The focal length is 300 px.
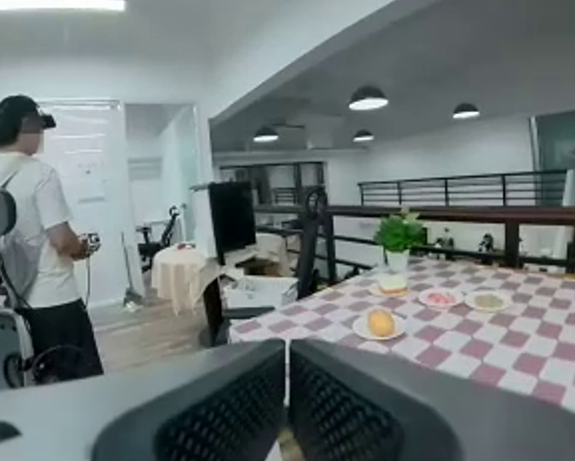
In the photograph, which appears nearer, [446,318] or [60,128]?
[446,318]

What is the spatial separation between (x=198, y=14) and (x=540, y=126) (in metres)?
6.448

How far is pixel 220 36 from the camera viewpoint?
10.492ft

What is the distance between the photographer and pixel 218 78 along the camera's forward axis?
337.1 cm

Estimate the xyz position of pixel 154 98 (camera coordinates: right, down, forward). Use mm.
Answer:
(-1623, -1574, 3251)

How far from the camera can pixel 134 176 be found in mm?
4221

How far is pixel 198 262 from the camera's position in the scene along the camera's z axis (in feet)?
6.130

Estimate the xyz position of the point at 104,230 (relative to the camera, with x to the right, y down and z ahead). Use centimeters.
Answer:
(-209.1, 3.5, 314.7)

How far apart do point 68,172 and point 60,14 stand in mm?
1866

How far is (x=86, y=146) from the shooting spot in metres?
2.950

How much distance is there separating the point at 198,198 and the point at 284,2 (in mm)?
1820

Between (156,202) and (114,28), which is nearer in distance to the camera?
(114,28)

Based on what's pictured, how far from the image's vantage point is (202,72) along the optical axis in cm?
350.3

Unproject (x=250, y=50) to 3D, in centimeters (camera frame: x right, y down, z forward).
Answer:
(-37.5, -179.3, 267.9)

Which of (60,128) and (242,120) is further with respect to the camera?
(242,120)

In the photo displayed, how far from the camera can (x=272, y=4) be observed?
225.8cm

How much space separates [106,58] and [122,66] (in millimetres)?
213

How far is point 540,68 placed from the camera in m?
3.942

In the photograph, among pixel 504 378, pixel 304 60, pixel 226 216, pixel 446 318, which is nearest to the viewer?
pixel 504 378

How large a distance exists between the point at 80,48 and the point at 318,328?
383.7 centimetres

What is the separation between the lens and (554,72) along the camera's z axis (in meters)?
3.797

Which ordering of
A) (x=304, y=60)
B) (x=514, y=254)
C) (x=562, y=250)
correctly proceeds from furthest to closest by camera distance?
1. (x=562, y=250)
2. (x=304, y=60)
3. (x=514, y=254)

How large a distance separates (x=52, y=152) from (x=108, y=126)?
2.293ft
